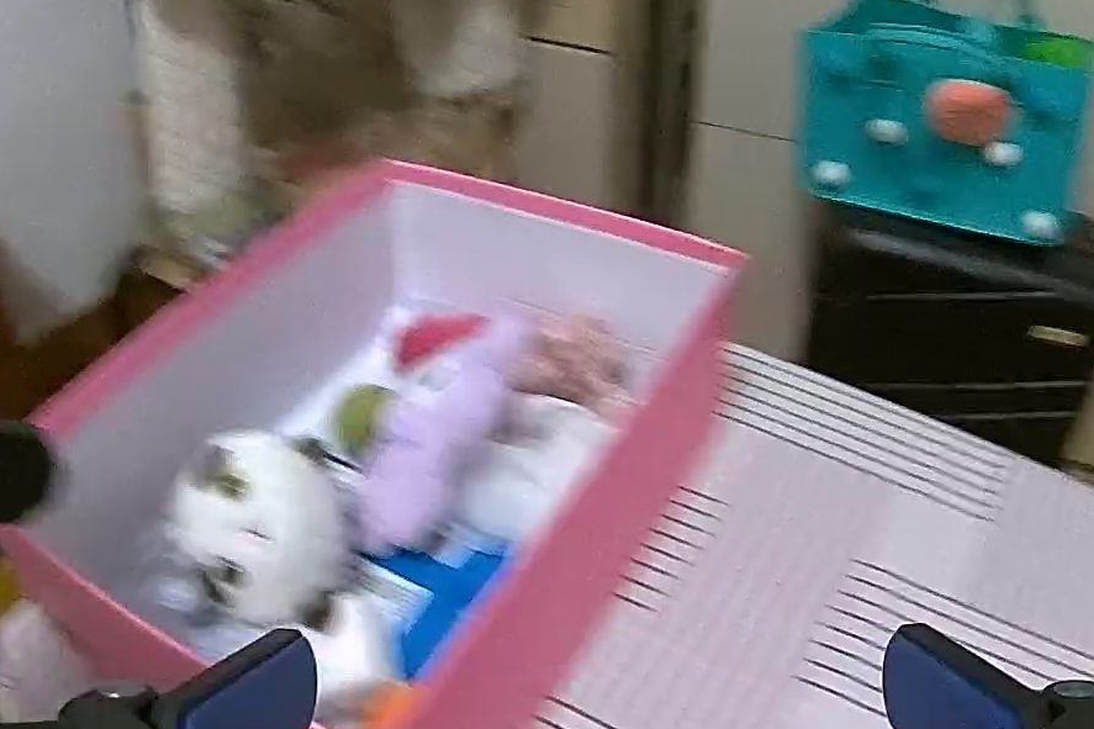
Input: Photographed from the same distance, which would take up fewer pixels in the image, the teal bag at (902, 112) or the purple plush at (449, 413)?
Options: the purple plush | the teal bag
Output: the purple plush
Input: Which arrow key, left or right, moves a cursor on this image from the purple plush at (449, 413) toward the white round plush at (257, 513)?
Options: right | left
Output: left
Input: Could a hand that only just wraps around the white round plush at (257, 513) manage to wrap around the teal bag at (902, 112)?
Options: yes | no
Output: no
Input: On a slide of this picture viewed from its printed side, which way from the white round plush at (257, 513) is the purple plush at (449, 413), right or left?
Options: right | left
Output: right
